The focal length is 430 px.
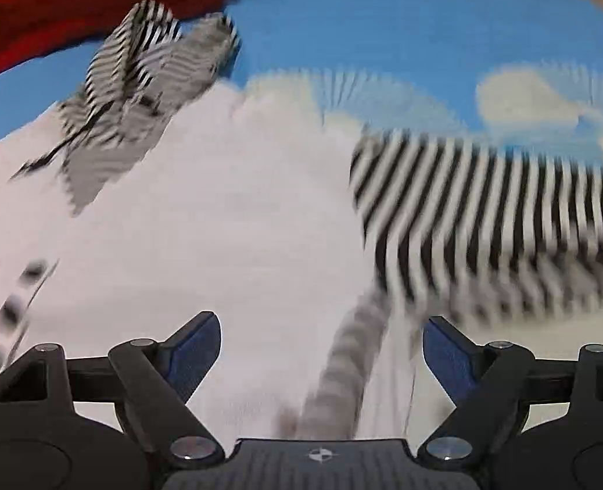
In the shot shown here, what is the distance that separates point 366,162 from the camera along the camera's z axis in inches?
12.67

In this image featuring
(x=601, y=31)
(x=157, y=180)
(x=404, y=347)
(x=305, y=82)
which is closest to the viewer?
(x=404, y=347)

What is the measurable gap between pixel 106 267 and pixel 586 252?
0.33 m

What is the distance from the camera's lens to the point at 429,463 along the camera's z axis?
2.20 inches

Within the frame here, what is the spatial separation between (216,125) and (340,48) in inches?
9.24

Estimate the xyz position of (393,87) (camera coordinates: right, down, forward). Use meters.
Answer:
(0.098, -0.169, 0.439)

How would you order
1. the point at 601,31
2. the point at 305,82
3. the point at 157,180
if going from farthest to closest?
the point at 601,31
the point at 305,82
the point at 157,180

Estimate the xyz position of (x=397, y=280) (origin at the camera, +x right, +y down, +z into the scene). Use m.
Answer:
(0.060, 0.022, 0.266)

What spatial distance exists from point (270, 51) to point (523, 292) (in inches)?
17.43

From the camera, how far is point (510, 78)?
1.438 feet

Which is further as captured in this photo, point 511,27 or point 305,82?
point 511,27

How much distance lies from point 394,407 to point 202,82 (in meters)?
0.38

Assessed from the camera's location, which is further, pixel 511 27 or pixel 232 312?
pixel 511 27

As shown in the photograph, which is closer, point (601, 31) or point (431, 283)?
point (431, 283)

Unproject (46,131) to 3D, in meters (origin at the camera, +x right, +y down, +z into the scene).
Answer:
(-0.301, -0.128, 0.433)

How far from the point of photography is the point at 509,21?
22.31 inches

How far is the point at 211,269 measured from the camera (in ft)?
0.93

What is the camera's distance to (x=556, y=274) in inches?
9.62

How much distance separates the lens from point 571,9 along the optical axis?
623 millimetres

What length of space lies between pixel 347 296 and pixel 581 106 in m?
0.36

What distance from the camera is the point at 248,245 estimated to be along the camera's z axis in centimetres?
29.4

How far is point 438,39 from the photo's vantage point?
522 mm

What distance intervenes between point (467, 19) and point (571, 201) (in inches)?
17.40
